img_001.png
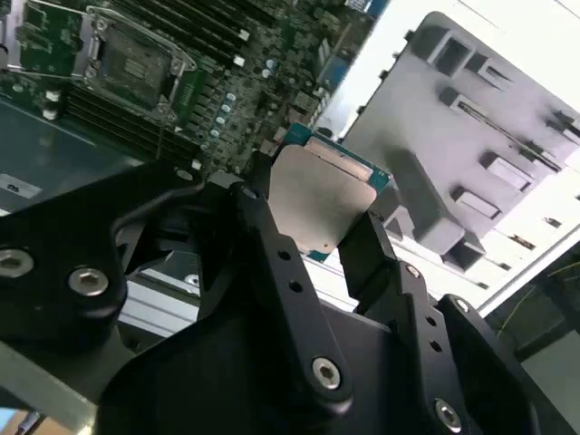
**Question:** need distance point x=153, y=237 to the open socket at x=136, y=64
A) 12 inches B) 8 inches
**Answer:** A

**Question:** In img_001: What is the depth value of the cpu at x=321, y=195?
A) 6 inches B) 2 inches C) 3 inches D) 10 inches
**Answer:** A

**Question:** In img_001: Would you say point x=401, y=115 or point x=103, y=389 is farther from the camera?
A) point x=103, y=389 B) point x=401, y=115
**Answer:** B

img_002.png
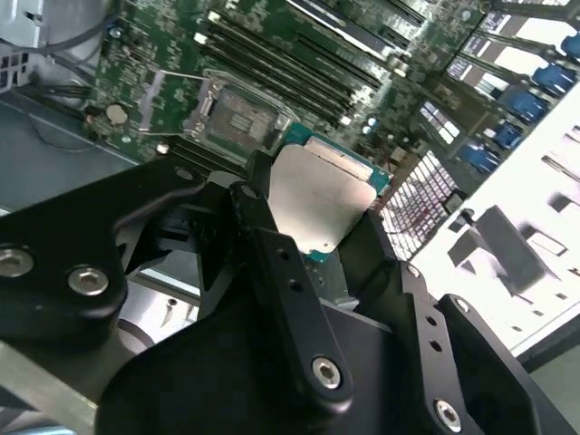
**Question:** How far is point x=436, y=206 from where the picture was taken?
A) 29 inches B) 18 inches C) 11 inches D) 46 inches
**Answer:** C

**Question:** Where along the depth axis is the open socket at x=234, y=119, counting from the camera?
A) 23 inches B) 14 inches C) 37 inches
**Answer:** B

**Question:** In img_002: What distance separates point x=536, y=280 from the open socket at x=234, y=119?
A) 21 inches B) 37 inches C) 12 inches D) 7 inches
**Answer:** C

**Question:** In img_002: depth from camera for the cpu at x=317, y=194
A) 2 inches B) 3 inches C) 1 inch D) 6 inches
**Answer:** D

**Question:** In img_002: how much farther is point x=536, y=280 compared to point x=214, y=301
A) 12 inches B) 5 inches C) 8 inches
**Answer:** C

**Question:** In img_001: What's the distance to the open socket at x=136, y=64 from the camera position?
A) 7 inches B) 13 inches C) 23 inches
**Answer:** B

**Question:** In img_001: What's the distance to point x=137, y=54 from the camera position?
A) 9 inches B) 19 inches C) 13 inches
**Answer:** C

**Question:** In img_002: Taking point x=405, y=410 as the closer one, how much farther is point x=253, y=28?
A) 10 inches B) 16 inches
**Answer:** A

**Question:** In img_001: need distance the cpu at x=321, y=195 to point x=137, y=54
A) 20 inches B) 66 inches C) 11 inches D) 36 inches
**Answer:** C

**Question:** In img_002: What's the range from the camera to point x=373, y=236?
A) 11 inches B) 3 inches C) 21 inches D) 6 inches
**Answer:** D

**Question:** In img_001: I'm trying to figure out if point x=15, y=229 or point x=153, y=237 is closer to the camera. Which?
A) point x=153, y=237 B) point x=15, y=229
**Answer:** B

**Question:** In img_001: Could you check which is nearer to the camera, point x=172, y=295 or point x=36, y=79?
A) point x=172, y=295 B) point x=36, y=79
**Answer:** A

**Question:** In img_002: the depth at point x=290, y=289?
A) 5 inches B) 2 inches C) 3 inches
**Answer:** C

